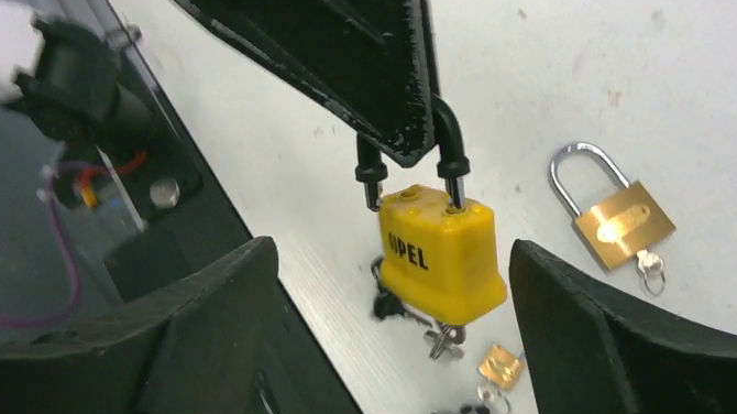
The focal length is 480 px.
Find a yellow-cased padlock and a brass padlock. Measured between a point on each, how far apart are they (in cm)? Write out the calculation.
Yellow-cased padlock: pixel (441, 276), depth ≈ 13.7 cm
Brass padlock: pixel (623, 225), depth ≈ 39.1 cm
Gap in the image plane ≈ 17.1 cm
Depth gap = 39.1 - 13.7 = 25.4 cm
Straight-line distance = sqrt(gap in the image plane^2 + depth gap^2) = sqrt(17.1^2 + 25.4^2) = 30.6 cm
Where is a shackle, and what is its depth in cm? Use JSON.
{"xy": [578, 145], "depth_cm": 43.1}
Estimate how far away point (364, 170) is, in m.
0.155
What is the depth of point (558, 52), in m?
0.463
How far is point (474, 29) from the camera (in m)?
0.483
